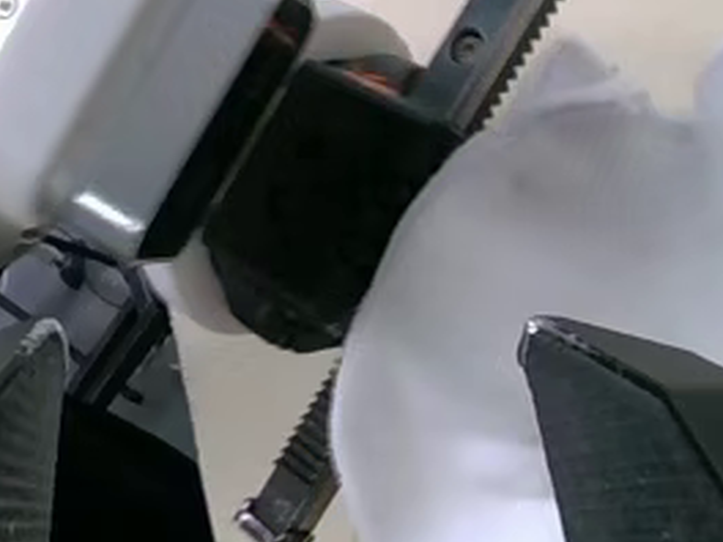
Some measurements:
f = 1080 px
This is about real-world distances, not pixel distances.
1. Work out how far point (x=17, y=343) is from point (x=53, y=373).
The distance is about 13 mm.
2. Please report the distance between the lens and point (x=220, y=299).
Looks like 175 mm.
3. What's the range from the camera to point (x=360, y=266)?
167 mm.
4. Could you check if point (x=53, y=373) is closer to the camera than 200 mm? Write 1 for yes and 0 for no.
1
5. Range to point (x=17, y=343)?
The camera is 103 mm from point (x=17, y=343).
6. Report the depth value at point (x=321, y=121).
I'd say 167 mm.
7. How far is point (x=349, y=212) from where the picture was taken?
Its depth is about 167 mm.
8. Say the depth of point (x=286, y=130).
It's roughly 168 mm from the lens.
